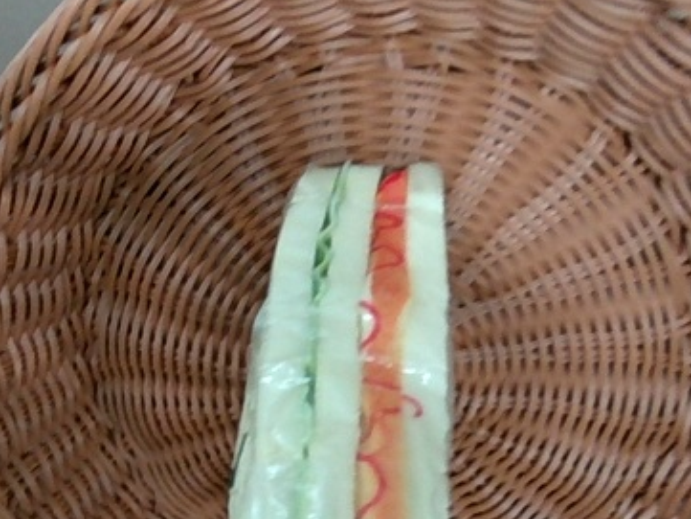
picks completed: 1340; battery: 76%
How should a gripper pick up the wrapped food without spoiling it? Grip it gently by its two flat sides so the soft layers don't get squashed.
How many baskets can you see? There is one basket.
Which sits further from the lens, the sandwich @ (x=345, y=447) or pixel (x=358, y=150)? pixel (x=358, y=150)
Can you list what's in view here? I can see a sandwich in clear wrapping and a woven wicker basket.
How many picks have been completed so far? 1340 picks
